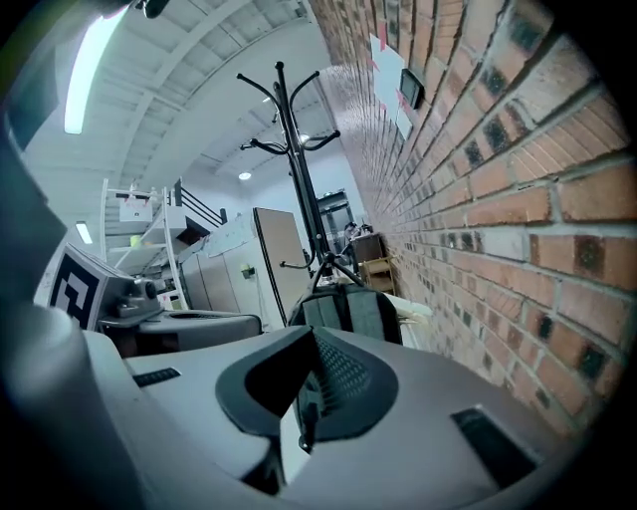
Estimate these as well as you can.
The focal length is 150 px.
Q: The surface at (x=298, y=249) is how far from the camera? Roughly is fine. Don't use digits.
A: two hundred forty-six centimetres
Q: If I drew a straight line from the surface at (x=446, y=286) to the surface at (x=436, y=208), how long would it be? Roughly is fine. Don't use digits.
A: twenty-nine centimetres
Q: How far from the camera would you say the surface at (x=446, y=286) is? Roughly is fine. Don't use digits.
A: forty-six centimetres
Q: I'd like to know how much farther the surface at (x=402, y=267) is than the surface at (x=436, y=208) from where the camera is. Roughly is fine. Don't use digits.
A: eighty centimetres
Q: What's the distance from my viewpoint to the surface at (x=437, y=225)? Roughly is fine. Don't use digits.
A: forty-four centimetres
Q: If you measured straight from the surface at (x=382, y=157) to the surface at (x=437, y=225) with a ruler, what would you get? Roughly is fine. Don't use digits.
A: sixty-five centimetres
